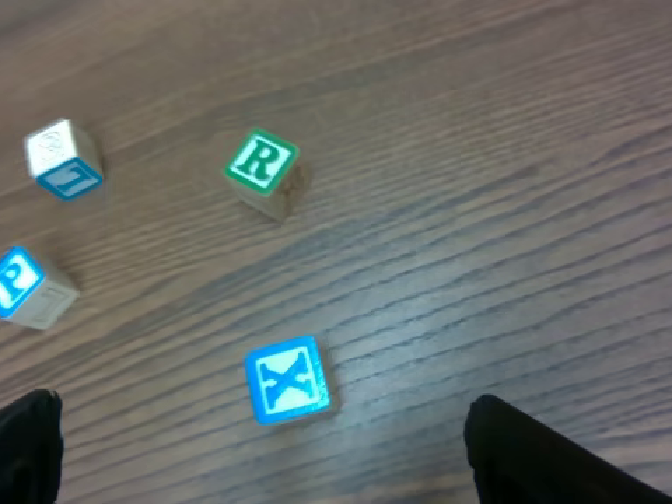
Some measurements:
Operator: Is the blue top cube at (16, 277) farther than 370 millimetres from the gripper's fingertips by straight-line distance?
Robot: no
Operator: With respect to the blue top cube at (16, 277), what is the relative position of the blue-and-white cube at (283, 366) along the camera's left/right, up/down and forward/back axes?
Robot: right by 137 millimetres, down by 33 millimetres, back by 48 millimetres
